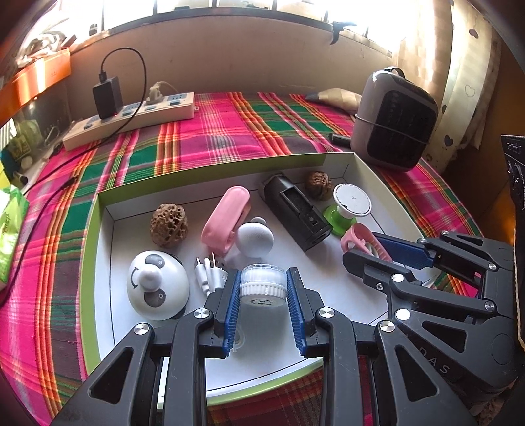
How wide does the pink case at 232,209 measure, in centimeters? 2.0 cm
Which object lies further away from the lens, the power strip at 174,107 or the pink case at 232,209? the power strip
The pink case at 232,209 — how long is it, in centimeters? 5.1 cm
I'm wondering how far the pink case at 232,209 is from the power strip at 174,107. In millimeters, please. 231 mm
